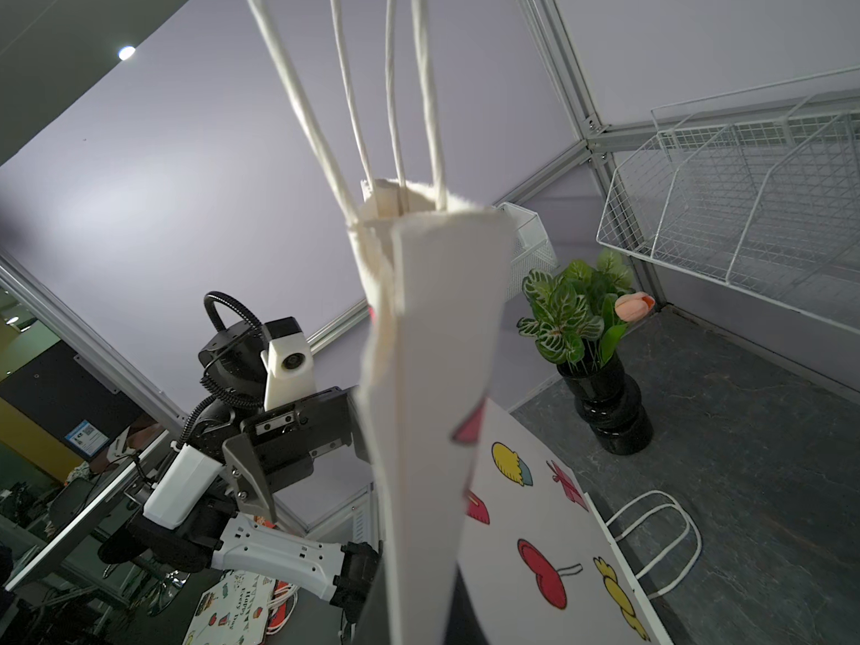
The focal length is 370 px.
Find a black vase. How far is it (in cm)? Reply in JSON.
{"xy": [609, 407], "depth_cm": 59.1}
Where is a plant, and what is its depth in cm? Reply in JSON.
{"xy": [576, 328], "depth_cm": 52.5}
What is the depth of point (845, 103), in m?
0.329
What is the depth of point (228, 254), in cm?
72.6
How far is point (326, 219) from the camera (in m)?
0.727
